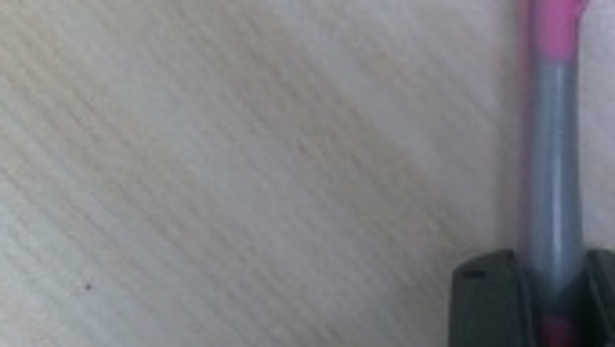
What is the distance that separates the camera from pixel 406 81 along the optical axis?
0.105 meters

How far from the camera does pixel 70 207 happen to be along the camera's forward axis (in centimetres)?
11.5

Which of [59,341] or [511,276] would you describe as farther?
[59,341]

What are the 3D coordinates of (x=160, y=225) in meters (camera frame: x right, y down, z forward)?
(-0.019, 0.007, 0.113)

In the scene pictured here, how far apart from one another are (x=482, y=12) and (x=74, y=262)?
6.5cm

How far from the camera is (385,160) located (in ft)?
0.350

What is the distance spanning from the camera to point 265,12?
0.107 metres

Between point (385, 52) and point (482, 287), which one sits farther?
point (385, 52)

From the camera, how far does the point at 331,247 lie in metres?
0.109

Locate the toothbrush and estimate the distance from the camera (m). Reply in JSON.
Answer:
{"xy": [551, 16], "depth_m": 0.096}

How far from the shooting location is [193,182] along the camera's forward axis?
11.2cm

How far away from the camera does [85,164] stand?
0.374 ft

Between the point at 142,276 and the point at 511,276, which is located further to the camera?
the point at 142,276

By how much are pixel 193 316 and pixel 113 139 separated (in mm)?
26

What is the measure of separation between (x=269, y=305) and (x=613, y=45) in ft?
0.192

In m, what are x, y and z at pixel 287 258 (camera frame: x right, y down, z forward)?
(-0.002, 0.012, 0.111)

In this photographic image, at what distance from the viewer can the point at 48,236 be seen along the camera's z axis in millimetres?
116

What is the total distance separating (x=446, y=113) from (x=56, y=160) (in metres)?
0.052
